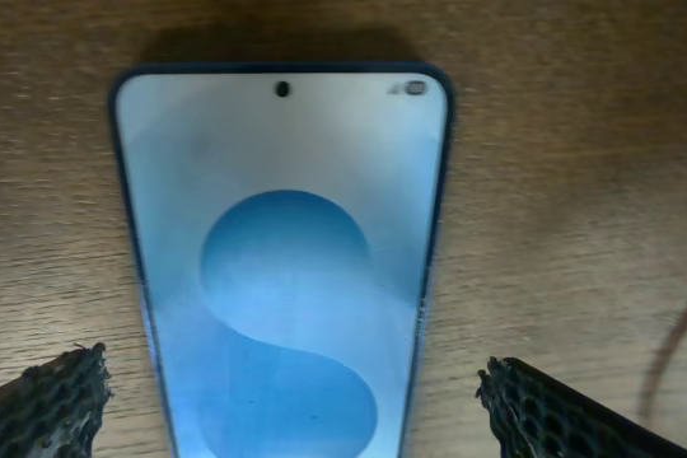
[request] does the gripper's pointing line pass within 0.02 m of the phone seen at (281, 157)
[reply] No
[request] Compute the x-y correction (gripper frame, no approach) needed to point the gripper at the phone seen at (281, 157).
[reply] Go 0.4 cm to the left and 4.6 cm up.
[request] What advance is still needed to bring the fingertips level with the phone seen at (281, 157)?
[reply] The phone seen at (281, 157): 2.1 cm.
